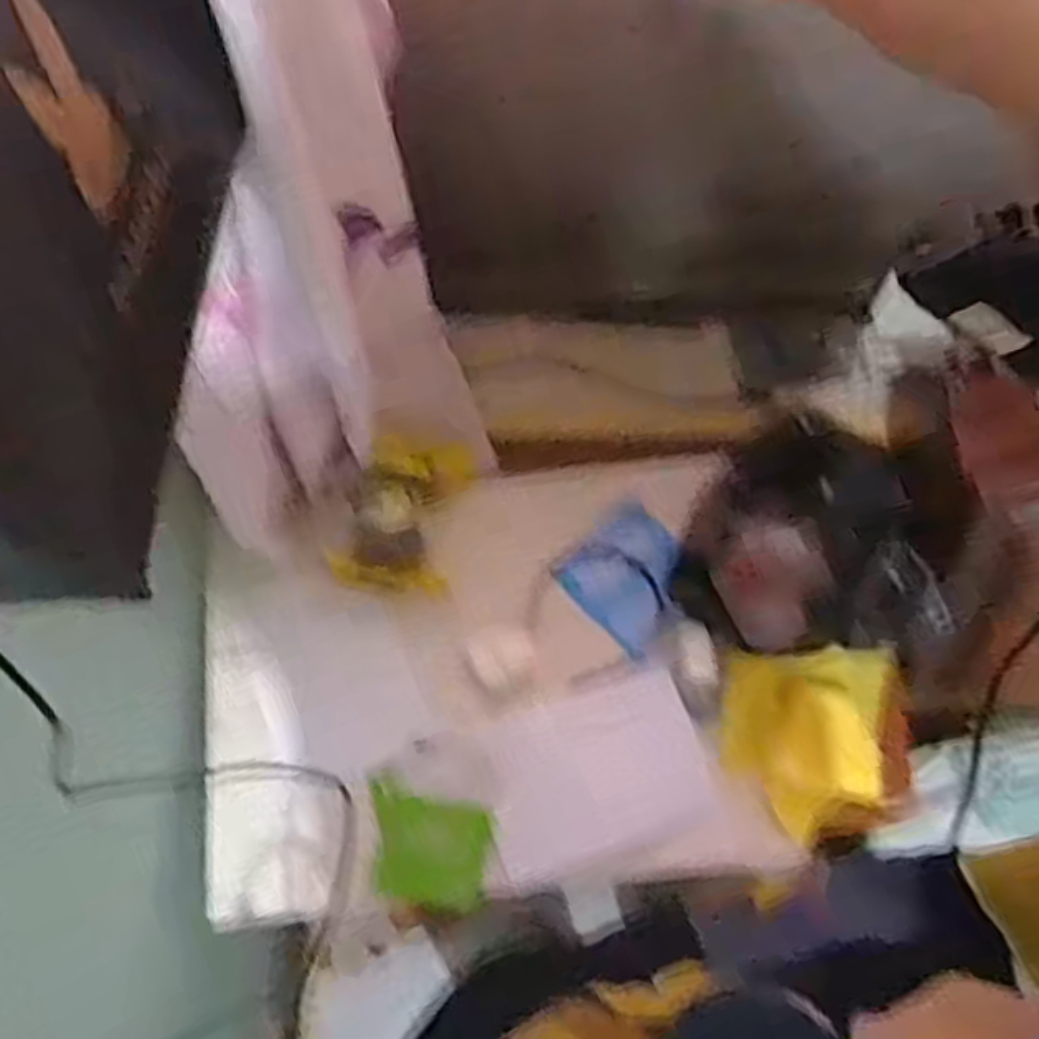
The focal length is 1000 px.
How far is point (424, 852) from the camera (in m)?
0.913
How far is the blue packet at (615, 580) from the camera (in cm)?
100.6
